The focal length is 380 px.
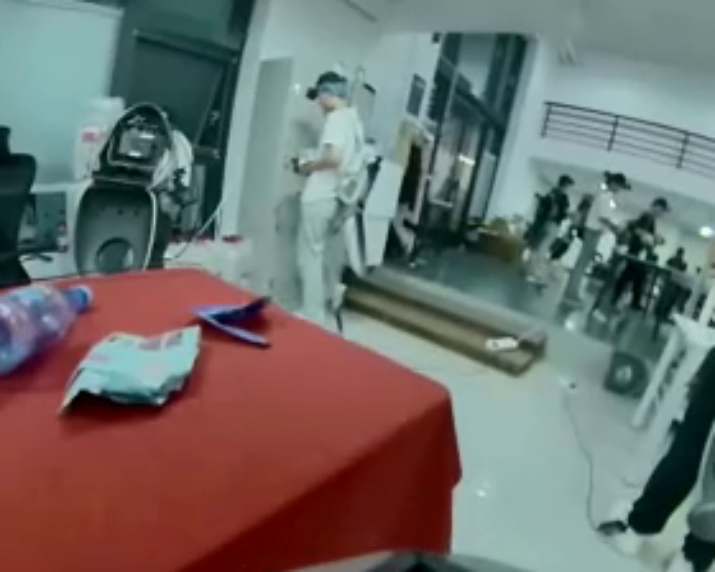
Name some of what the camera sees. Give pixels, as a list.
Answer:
- bottle [21,328]

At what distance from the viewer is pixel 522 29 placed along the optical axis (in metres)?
2.87

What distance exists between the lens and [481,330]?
9.362 feet

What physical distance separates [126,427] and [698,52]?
3.69m

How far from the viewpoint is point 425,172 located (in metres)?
4.25

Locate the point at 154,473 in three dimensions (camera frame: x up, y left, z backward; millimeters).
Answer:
(-119, 140, -227)

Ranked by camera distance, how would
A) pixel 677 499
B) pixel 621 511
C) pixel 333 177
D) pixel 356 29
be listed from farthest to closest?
pixel 356 29
pixel 333 177
pixel 621 511
pixel 677 499

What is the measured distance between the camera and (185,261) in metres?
2.67

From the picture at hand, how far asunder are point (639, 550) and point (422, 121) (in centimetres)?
460.8

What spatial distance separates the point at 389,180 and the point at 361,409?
3.37 meters

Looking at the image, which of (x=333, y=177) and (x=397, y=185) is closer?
(x=333, y=177)

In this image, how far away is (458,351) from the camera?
8.735 ft

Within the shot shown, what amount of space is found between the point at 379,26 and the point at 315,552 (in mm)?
4360

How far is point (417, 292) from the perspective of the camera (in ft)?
11.02

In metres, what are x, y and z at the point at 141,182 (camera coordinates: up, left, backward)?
(0.438, 0.872, -1.512)

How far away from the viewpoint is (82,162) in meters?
1.93

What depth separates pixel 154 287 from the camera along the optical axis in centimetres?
61.7

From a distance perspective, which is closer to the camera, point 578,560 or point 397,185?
point 578,560
